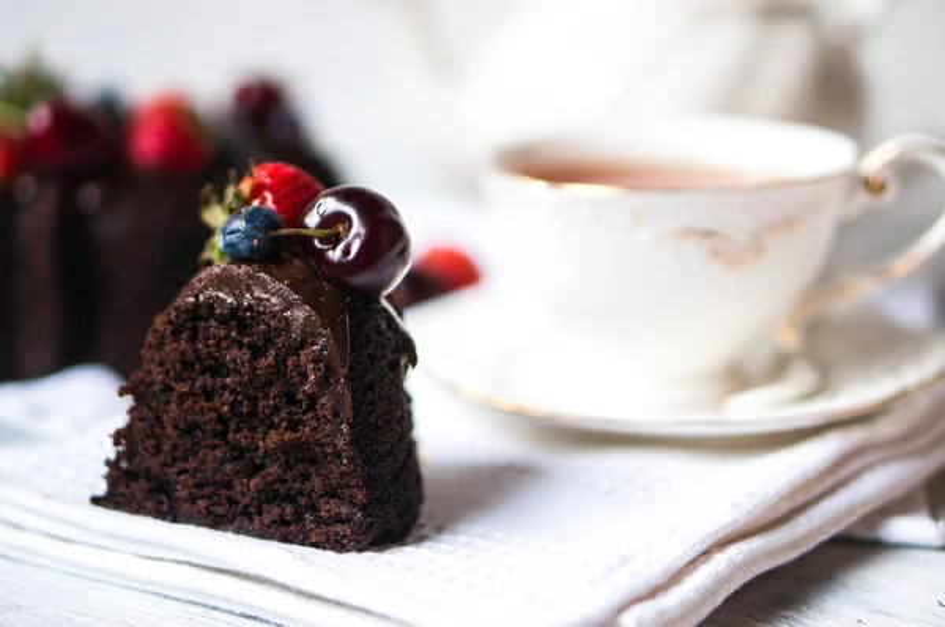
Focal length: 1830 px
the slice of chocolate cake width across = 7.8 centimetres
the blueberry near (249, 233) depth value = 38.5 centimetres
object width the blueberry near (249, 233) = 1.4 centimetres
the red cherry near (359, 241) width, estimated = 2.5 centimetres
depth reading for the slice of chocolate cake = 38.9 centimetres
